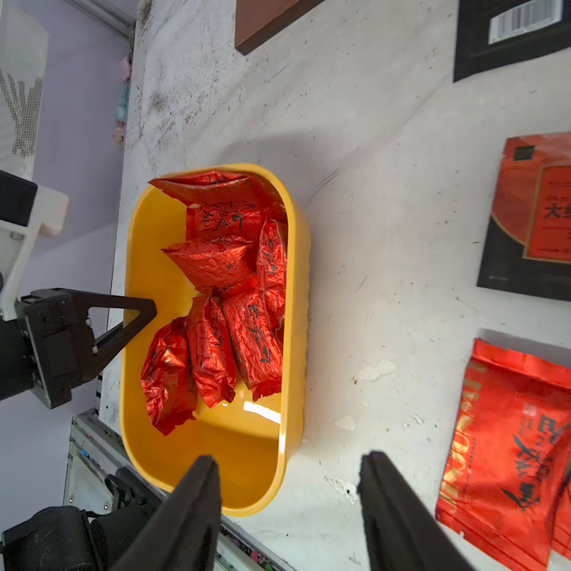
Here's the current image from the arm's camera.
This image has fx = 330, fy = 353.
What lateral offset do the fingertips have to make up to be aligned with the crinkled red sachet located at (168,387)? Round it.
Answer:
left 10 cm
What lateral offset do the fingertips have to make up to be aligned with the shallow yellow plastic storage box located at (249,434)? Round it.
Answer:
left 4 cm
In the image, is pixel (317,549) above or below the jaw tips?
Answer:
below
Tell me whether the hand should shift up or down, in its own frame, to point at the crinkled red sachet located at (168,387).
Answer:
down
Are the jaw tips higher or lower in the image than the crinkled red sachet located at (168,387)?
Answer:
lower
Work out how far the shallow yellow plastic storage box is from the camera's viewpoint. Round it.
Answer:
31 cm
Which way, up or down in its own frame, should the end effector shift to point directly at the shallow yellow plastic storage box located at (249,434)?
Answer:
down
